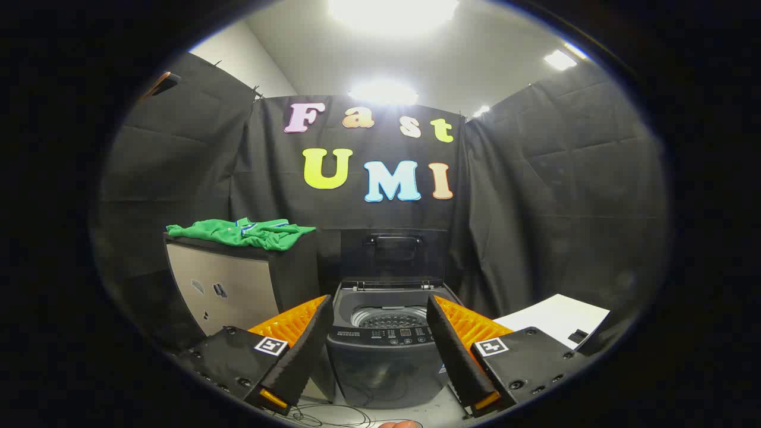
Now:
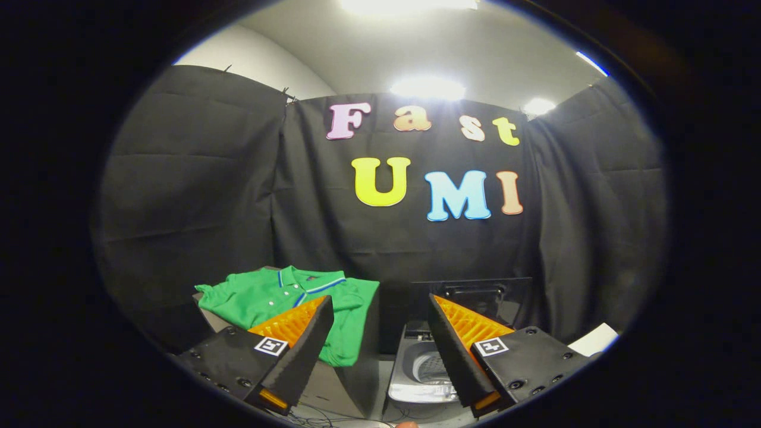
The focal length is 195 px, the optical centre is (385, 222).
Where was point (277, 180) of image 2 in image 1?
[237, 164]
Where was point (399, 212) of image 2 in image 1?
[340, 194]
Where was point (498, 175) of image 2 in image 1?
[430, 165]
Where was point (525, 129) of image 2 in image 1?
[461, 129]
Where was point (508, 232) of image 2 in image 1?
[440, 214]
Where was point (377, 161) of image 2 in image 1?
[324, 152]
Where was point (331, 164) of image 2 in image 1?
[285, 153]
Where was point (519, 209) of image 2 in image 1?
[450, 195]
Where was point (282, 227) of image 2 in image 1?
[239, 207]
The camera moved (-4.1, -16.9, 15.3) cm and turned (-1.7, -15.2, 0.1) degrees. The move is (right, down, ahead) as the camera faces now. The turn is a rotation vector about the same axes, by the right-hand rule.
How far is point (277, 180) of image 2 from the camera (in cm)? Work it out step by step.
Match in image 1: (237, 164)
Lens distortion: too large to triangulate
Estimated depth ≈ 98.5 cm
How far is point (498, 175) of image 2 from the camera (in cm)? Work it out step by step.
Match in image 1: (430, 165)
Lens distortion: too large to triangulate
Estimated depth ≈ 99.1 cm
